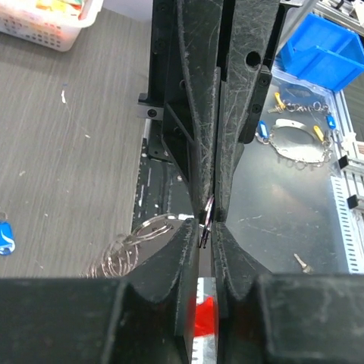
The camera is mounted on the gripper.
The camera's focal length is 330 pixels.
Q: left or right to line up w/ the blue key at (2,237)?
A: Left.
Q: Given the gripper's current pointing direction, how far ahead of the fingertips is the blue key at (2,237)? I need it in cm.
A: Approximately 15cm.
